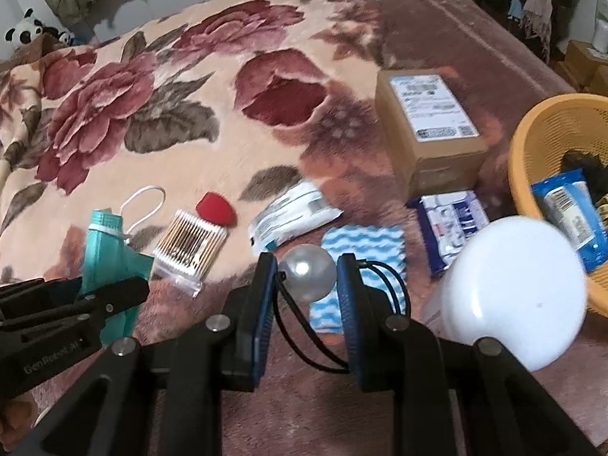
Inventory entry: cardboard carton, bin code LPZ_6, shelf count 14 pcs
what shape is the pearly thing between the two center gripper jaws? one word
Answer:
Sphere
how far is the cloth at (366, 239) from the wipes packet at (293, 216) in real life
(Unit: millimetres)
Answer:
81
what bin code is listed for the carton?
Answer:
The carton's bin code is LPZ_6.
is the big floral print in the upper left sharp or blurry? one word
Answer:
Sharp
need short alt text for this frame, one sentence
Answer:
Black gripper jaws over a floral-covered surface scattered with small packets, a cardboard box and a yellow basket.
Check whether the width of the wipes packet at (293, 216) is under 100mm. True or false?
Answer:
true
